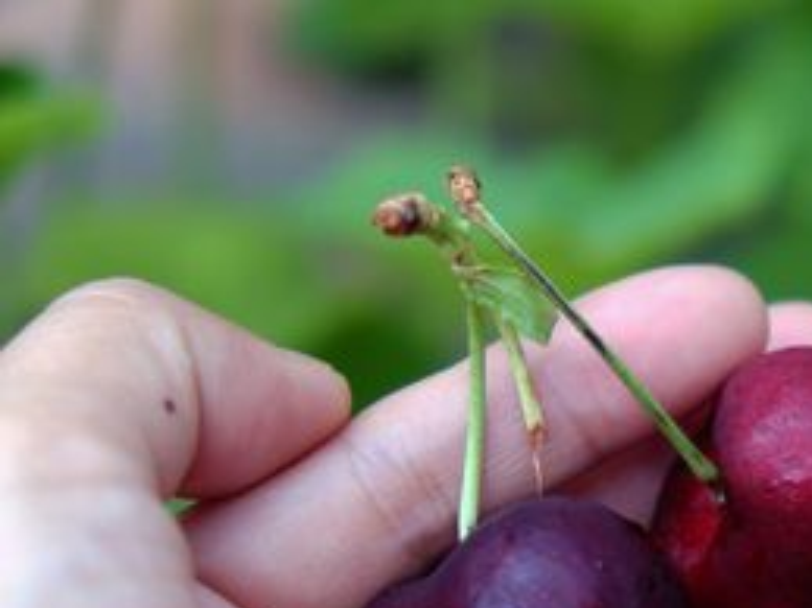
The segment joining the cherry stem seen at column 575, row 318 and the surface at column 54, row 430 has a length of 1.6 in.
The segment joining the surface at column 239, row 597 and the surface at column 233, row 434 has a length of 0.5 in.
The distance between the lens and the cherry stem seen at column 575, row 318 is 9.4 in.
Seen from the camera, the surface at column 233, row 434 lies at a depth of 9.9 in.
From where the picture was taken, the surface at column 20, row 374 is about 9.3 in away.
